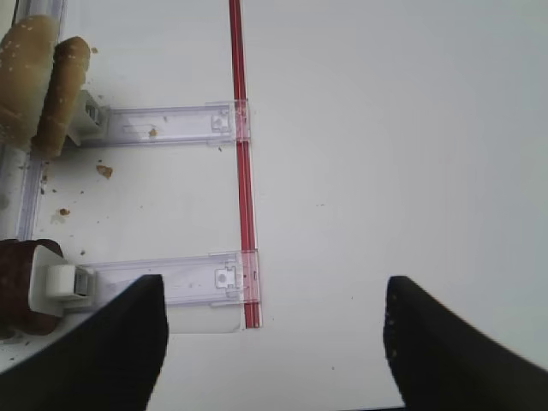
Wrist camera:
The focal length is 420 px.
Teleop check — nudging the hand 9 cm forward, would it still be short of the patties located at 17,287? Yes.
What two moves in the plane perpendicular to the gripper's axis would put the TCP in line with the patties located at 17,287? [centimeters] Left by 15.0 cm, down by 6.7 cm.
